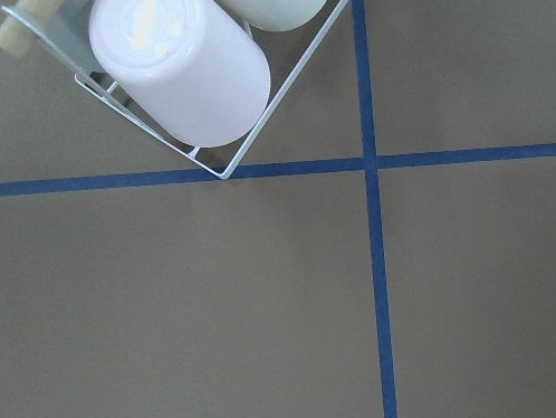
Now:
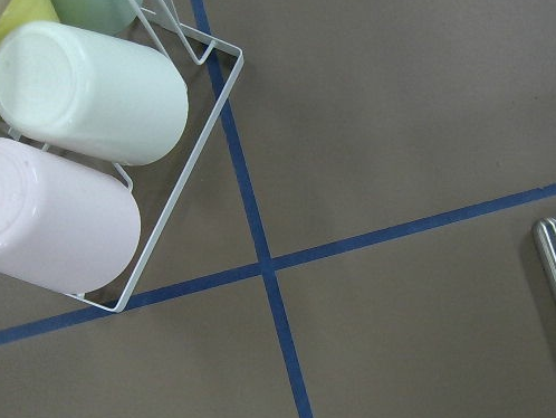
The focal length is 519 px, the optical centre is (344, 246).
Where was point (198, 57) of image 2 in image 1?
out of view
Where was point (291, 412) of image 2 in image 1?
[369, 307]
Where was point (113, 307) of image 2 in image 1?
[220, 173]
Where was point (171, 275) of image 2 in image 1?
[277, 153]
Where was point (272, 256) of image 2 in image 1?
[378, 154]
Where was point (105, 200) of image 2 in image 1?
[247, 56]
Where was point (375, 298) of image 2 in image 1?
[472, 215]
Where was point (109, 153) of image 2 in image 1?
[254, 9]
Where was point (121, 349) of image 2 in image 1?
[220, 214]
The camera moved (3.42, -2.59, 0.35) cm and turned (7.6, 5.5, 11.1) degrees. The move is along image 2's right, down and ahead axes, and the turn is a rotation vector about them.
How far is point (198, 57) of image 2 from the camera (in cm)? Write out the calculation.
In image 1: out of view, so can't triangulate
Estimated depth ≈ 42.7 cm
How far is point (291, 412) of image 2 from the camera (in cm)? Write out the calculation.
In image 1: (369, 307)
Lens distortion: small
Corrected for the turn = (369, 307) rotated by (-7.6, -5.5, -11.1) degrees = (338, 377)
Parallax in x = 338 - 291 = 47 px
Pixels from centre = 338 - 344 = -6 px
Depth = (focal length × move right - pixels from centre × move ahead) / parallax = (519 × 3.42 - (-6) × 0.35) / 47 = (1774.98 - (-2.1)) / 47 = 1777.08 / 47 = 37.8 cm
